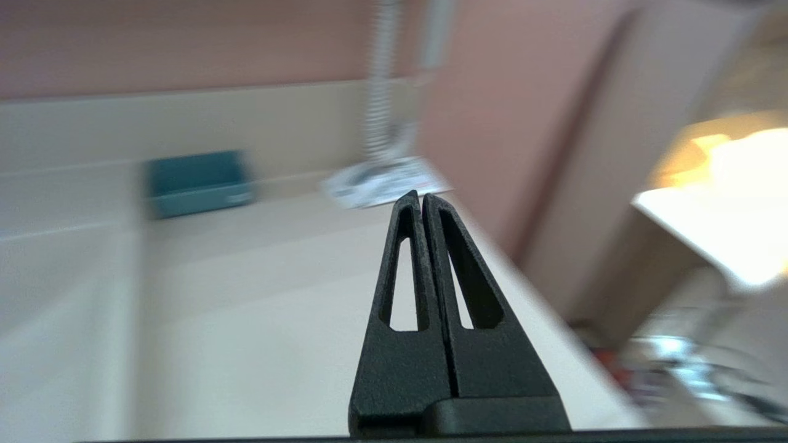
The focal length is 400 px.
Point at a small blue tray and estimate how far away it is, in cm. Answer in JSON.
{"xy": [197, 181], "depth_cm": 51.1}
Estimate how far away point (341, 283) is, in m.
0.44
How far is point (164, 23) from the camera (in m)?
0.41
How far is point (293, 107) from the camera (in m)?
0.51
